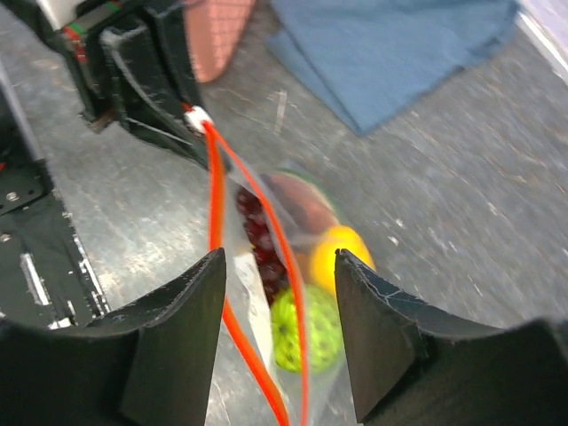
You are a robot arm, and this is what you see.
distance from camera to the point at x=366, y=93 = 476 mm
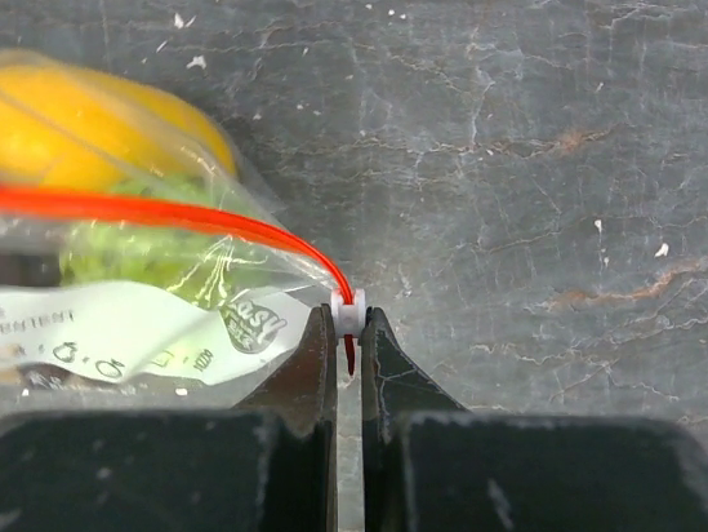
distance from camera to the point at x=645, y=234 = 322 mm
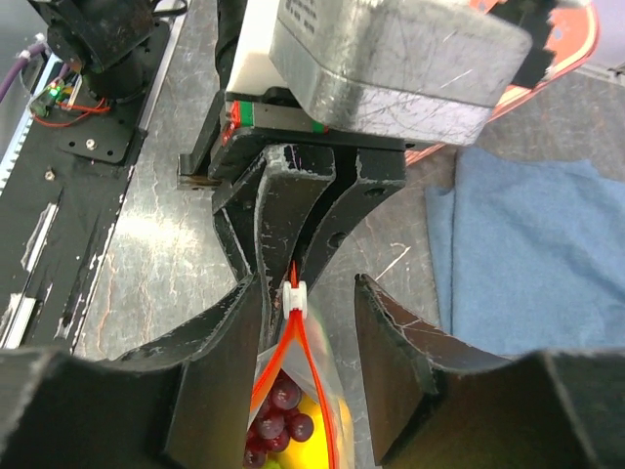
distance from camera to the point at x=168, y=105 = 451 mm
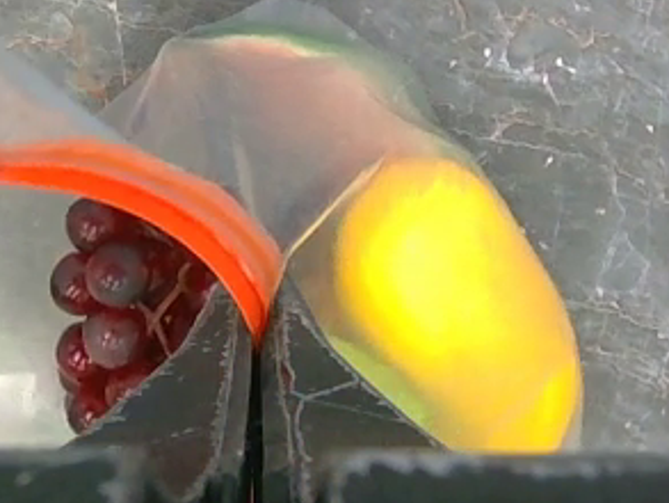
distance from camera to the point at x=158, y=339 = 235 mm
